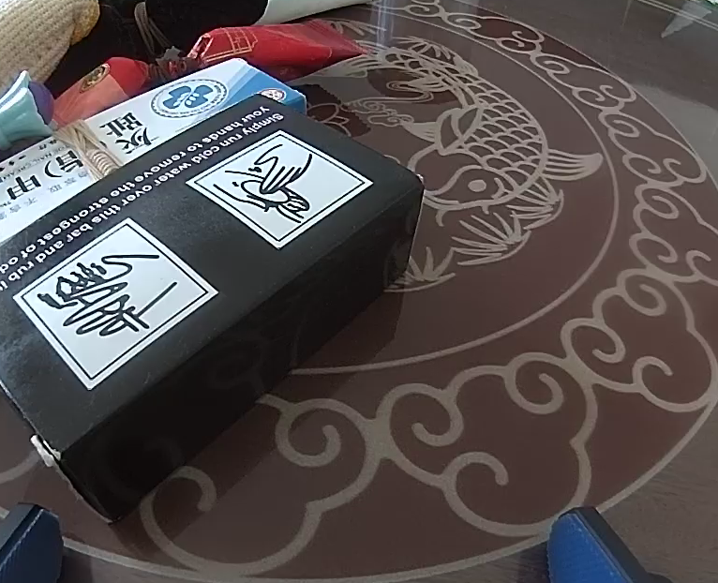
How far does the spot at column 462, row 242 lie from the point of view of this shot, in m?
0.170 m
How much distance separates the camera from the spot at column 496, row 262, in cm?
16.5 cm
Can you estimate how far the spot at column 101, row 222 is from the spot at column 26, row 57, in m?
0.113 m
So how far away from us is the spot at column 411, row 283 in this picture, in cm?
15.7 cm
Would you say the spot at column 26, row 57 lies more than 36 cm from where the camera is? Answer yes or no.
No
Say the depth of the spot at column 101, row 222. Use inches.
4.6 in
